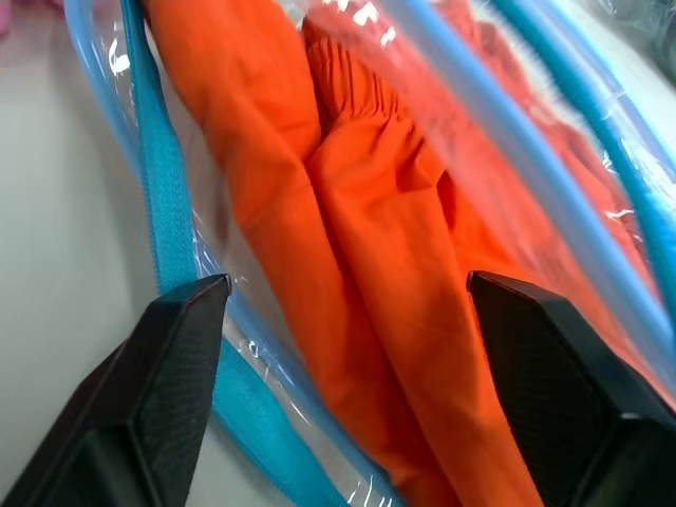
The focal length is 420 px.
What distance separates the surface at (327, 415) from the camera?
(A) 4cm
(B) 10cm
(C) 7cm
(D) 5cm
(B)
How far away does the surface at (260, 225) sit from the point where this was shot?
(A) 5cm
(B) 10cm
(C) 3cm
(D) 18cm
(B)
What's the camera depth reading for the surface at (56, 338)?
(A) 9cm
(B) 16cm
(A)
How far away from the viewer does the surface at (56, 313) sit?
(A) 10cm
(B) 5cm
(A)
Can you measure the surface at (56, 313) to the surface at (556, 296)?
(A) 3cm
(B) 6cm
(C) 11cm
(C)
